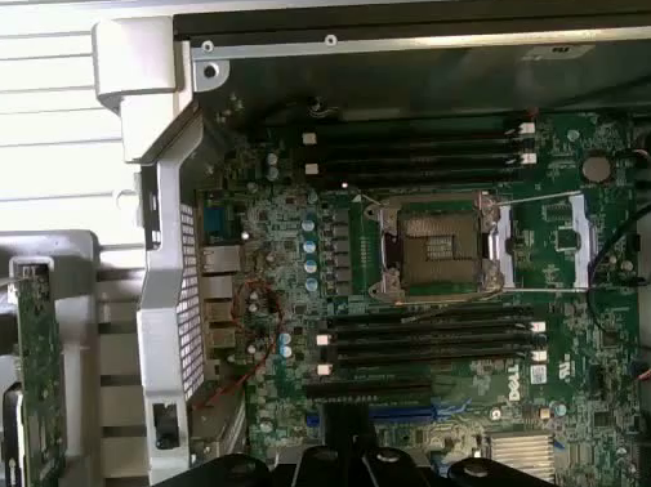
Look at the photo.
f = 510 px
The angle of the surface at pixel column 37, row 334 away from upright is 4 degrees.
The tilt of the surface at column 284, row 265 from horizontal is 0 degrees.
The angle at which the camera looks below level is 87 degrees.
